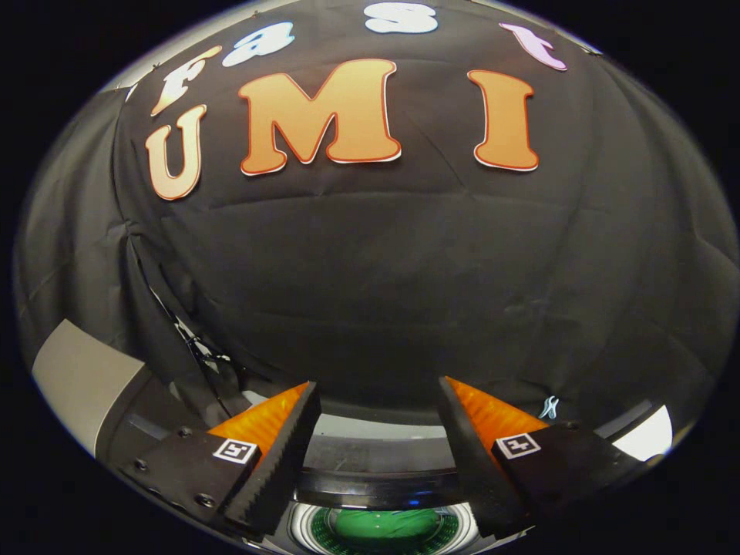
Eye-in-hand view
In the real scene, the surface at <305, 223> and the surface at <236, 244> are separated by 249 mm, point to point.
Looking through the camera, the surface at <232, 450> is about 60 mm away.
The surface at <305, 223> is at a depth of 598 mm.
